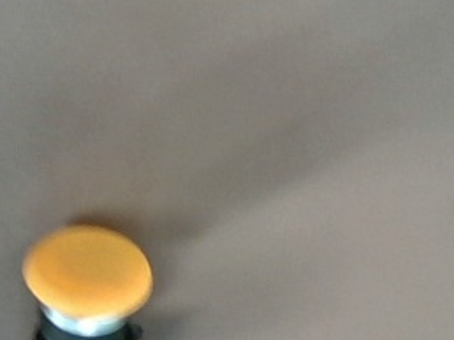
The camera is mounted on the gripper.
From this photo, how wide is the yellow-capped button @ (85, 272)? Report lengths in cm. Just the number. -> 3.9
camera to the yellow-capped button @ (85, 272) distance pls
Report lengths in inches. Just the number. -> 8.2
